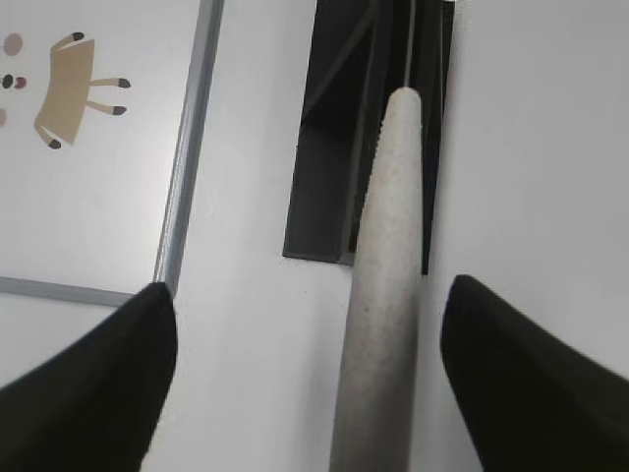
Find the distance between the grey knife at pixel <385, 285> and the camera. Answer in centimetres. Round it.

12 centimetres

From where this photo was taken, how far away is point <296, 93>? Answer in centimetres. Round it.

28 centimetres

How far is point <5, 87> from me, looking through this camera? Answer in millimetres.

272 millimetres

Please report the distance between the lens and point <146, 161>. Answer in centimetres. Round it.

27 centimetres

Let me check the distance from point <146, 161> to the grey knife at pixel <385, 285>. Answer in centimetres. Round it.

19 centimetres

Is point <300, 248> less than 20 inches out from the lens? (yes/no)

yes

